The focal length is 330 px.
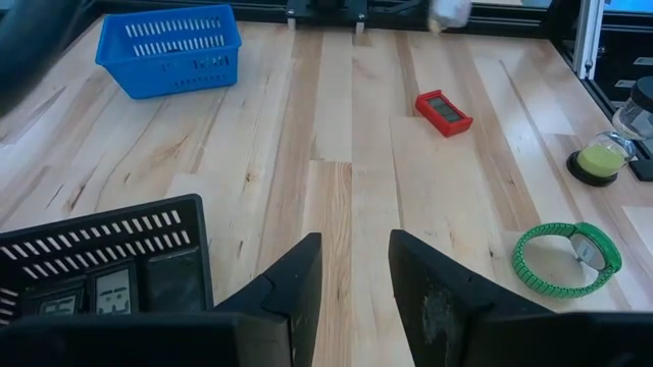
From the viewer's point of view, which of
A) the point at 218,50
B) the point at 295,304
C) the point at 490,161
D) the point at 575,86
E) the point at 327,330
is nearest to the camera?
the point at 295,304

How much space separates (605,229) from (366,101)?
27.7cm

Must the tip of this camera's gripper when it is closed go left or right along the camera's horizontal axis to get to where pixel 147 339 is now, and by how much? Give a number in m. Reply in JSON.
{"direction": "left", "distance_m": 0.029}

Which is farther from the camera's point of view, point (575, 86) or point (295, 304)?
point (575, 86)

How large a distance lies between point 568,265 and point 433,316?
0.28 metres

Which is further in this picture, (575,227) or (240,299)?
(575,227)

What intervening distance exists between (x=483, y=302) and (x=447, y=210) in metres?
0.26

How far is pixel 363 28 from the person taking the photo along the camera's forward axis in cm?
50.9

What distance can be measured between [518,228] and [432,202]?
81mm

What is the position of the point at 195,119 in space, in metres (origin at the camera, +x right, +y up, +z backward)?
(-0.153, 0.077, -0.378)

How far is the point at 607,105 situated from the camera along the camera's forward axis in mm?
424

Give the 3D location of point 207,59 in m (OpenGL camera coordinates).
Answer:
(-0.143, 0.150, -0.388)

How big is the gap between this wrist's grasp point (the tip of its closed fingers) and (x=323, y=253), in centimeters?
17.4

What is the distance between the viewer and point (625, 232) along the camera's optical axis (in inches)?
11.88

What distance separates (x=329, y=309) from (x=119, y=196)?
8.70 inches

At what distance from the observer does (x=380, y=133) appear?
0.38 metres

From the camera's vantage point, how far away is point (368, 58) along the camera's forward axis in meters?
0.47

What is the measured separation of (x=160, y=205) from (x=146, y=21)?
319 mm

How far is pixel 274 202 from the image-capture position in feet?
1.02

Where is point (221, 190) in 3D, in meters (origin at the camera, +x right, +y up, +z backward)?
(-0.102, -0.003, -0.316)

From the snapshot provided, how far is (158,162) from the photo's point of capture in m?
0.34

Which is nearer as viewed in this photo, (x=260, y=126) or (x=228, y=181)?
(x=228, y=181)

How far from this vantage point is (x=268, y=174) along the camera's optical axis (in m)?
0.33

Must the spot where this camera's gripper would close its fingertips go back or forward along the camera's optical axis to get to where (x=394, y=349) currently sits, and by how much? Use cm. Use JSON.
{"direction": "forward", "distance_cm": 12.5}

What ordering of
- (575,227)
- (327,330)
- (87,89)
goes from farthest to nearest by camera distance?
1. (87,89)
2. (575,227)
3. (327,330)

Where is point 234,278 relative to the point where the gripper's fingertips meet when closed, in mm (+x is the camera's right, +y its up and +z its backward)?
(-85, -54, -152)

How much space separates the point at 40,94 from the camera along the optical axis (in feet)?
1.30
